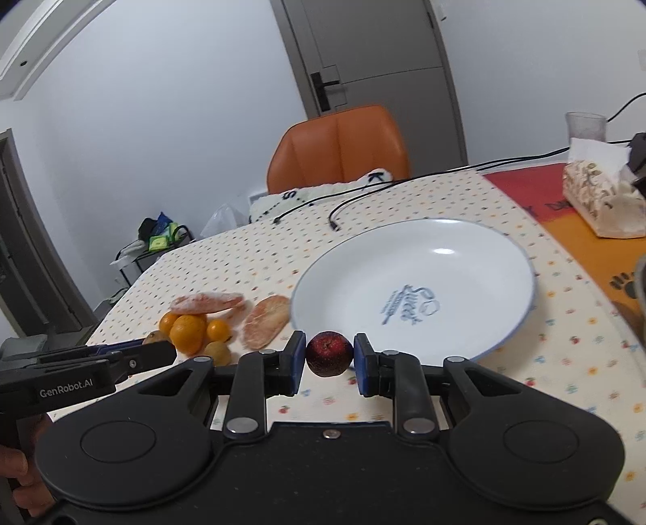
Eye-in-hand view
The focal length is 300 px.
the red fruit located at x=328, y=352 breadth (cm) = 2.0
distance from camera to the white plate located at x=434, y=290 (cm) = 26.6
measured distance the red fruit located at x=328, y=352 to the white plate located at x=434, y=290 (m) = 0.171
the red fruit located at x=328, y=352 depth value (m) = 0.125
